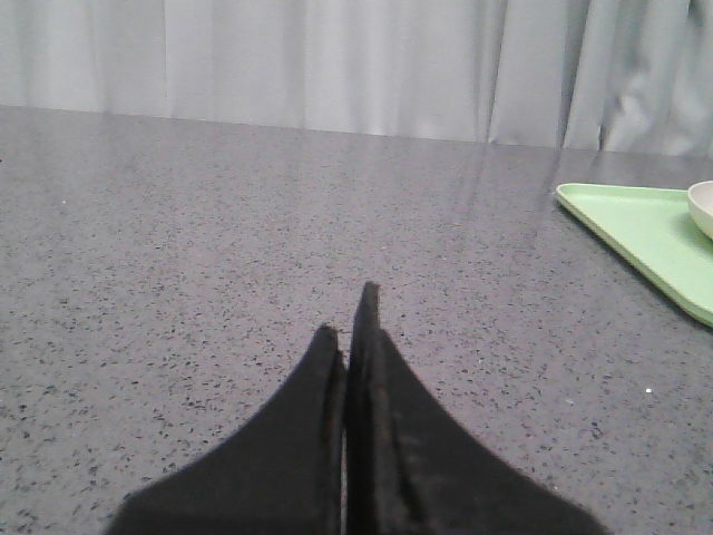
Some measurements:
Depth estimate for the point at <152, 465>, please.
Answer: 20.1 cm
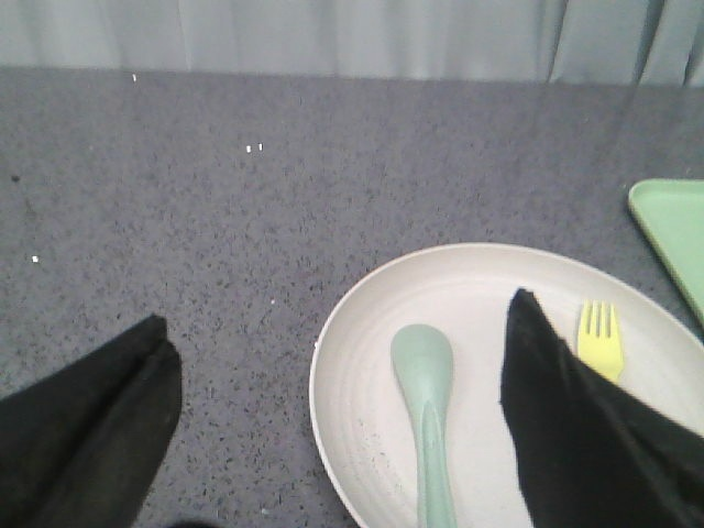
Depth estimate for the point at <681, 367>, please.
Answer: 31.1 cm
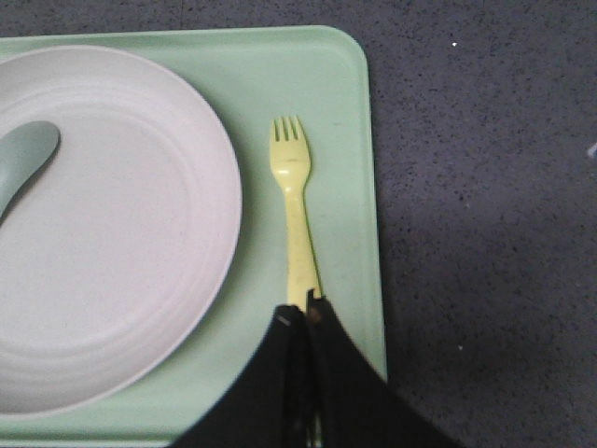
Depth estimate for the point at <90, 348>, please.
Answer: 27.1 cm
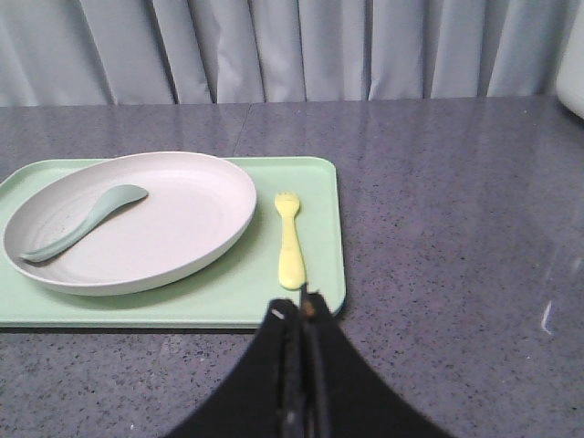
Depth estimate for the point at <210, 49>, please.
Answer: 73.2 cm
